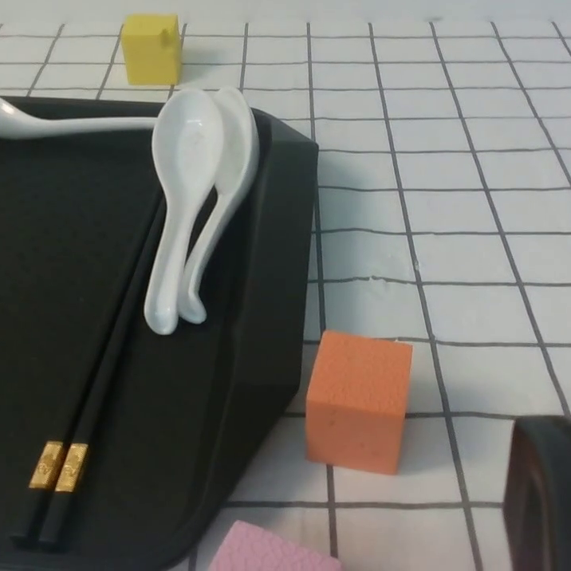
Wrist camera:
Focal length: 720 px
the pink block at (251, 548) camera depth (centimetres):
21
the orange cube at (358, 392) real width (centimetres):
3
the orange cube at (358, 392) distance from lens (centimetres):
24
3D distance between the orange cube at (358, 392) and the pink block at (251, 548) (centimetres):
6
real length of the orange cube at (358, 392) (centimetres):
5
